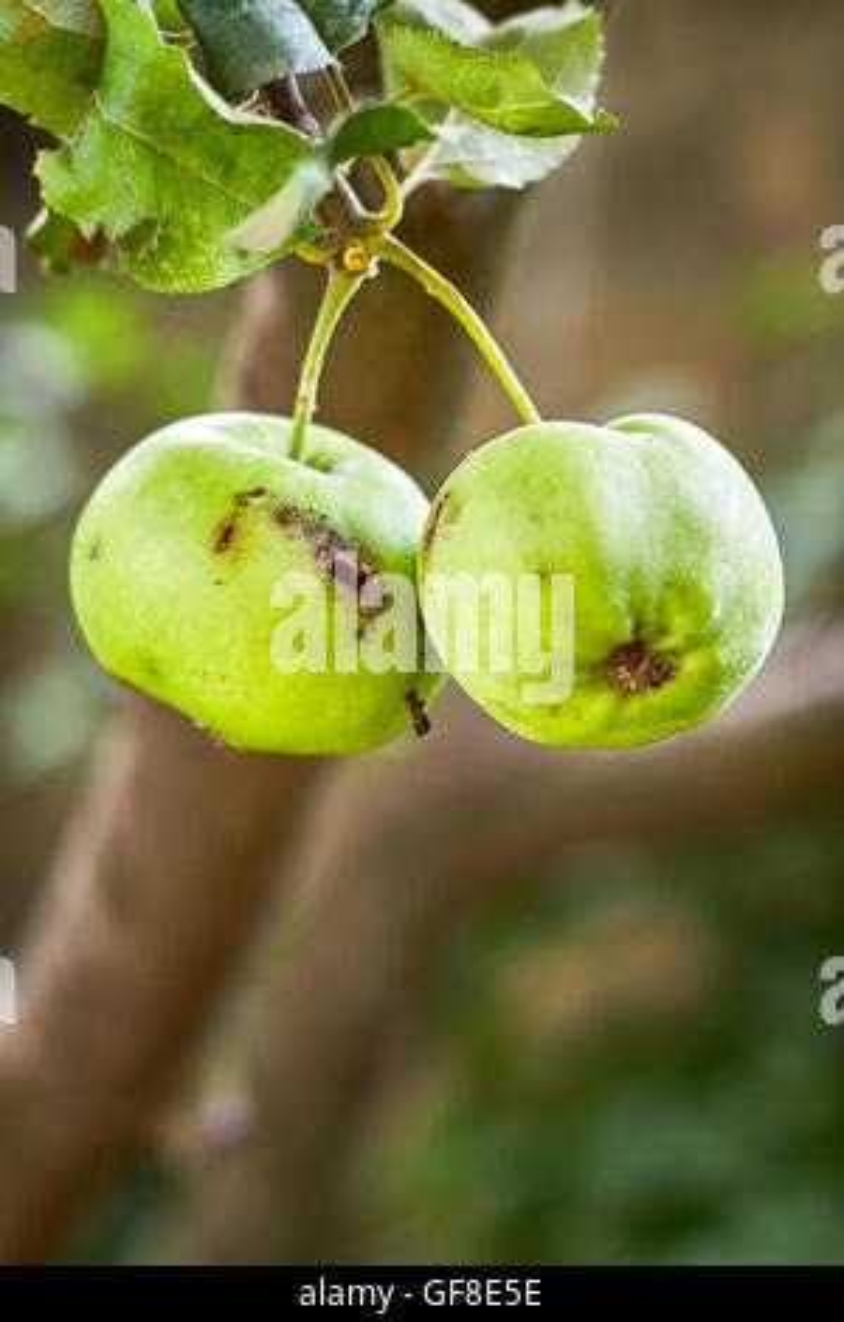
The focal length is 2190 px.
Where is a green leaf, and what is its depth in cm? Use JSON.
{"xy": [488, 85], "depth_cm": 28.8}
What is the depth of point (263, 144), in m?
0.28
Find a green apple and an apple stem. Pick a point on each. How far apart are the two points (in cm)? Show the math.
Green apple: pixel (257, 583), depth ≈ 30.1 cm
Apple stem: pixel (319, 350), depth ≈ 31.6 cm
Difference across the image ≈ 3.5 cm
Depth difference = 31.6 - 30.1 = 1.5 cm
Distance = √(difference across the image² + depth difference²) = √(3.5² + 1.5²) = 3.8 cm
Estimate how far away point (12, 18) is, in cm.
29.2
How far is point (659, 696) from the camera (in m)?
0.30
